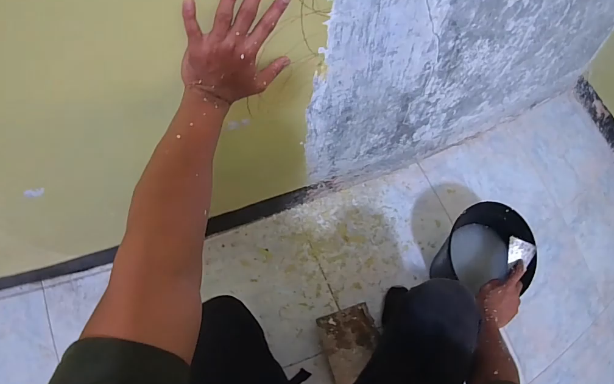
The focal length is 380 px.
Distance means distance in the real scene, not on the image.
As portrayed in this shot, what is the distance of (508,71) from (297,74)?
62.4 cm

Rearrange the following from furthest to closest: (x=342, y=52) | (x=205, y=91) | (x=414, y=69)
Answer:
(x=414, y=69) → (x=342, y=52) → (x=205, y=91)

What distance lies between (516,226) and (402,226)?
1.056 ft

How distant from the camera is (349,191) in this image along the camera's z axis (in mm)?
1039

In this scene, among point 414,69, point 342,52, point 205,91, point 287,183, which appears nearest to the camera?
point 205,91

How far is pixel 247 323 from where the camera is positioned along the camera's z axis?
70.2cm

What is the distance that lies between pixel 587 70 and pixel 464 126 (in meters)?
0.703

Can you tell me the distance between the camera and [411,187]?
104.5 cm

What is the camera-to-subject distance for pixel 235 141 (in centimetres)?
62.3

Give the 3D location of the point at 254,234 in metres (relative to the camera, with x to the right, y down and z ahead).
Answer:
(-0.137, 0.113, 0.984)

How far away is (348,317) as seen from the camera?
2.899 feet

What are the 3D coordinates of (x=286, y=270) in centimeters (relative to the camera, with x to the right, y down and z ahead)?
(-5.0, 20.3, 95.3)

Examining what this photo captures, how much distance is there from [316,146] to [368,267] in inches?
14.88

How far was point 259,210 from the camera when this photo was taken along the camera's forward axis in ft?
3.141

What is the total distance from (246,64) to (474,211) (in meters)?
0.617

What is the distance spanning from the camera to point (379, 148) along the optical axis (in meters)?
0.911

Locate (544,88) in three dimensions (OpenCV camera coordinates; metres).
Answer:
(0.837, -0.320, 1.075)

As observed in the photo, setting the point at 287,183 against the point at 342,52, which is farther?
the point at 287,183

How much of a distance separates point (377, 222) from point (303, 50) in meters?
0.624

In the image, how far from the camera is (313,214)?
1.012 metres

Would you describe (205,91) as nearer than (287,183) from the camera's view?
Yes

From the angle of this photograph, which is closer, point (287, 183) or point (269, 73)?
point (269, 73)

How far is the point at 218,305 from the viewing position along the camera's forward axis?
0.688 meters
